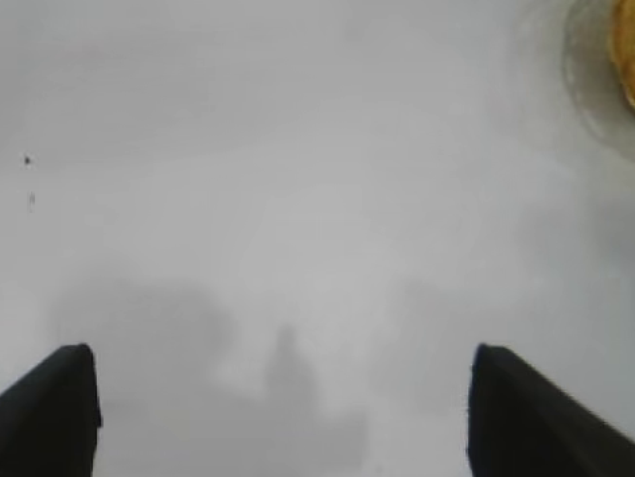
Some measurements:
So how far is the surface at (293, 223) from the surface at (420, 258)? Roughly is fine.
about 6 cm
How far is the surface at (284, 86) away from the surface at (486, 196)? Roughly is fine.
about 11 cm
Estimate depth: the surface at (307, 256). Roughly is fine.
about 34 cm
